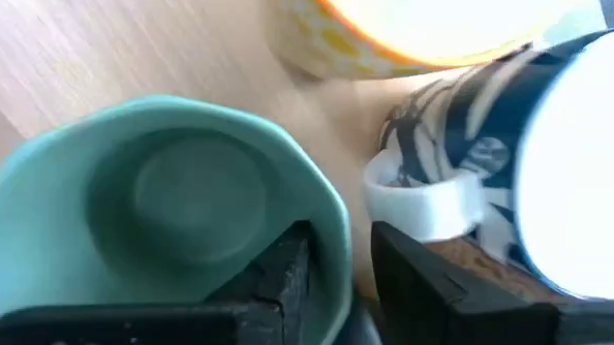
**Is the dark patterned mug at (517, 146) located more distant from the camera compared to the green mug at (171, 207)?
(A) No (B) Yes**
A

